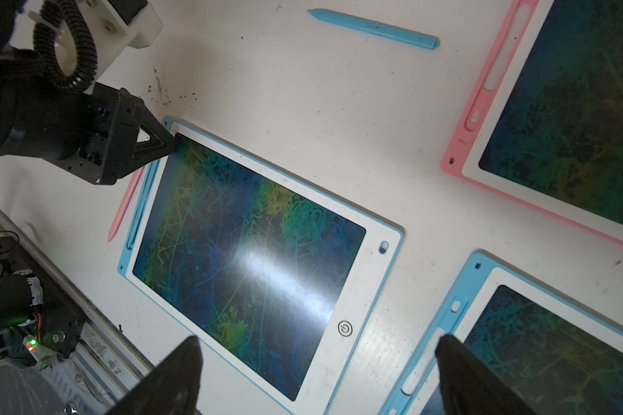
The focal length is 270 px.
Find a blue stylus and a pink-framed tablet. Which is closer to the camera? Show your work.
Blue stylus: at (375, 28), depth ≈ 23.3 cm
Pink-framed tablet: at (573, 136), depth ≈ 18.5 cm
Depths: 18.5 < 23.3
Closer: pink-framed tablet
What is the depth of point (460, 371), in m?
0.086
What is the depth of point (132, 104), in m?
0.229
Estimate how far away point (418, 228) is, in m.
0.220
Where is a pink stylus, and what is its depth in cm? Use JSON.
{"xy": [123, 201], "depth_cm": 33.4}
